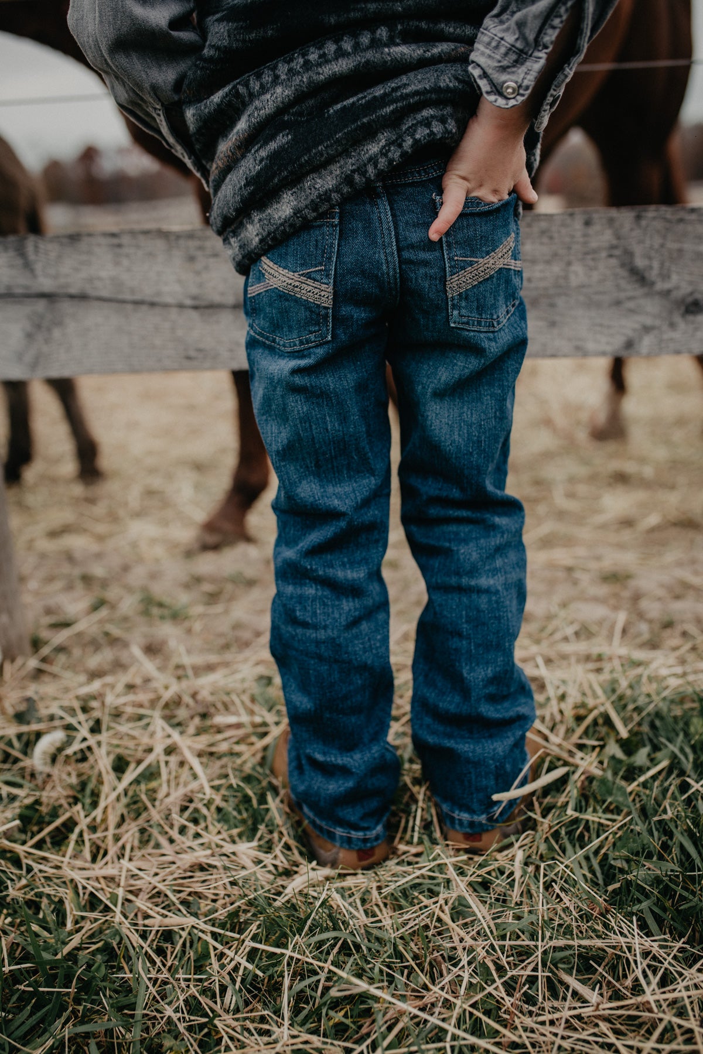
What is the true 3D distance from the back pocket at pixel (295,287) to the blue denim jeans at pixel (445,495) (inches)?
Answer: The straight-line distance between the back pocket at pixel (295,287) and the blue denim jeans at pixel (445,495) is 8.2 inches.
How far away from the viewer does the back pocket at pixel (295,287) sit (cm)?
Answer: Measured from the camera, the back pocket at pixel (295,287) is 64.1 centimeters away.
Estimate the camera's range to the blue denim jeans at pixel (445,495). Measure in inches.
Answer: The distance from the camera to the blue denim jeans at pixel (445,495) is 27.9 inches.
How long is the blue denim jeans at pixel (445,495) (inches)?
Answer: The longest measurement of the blue denim jeans at pixel (445,495) is around 21.7 inches.
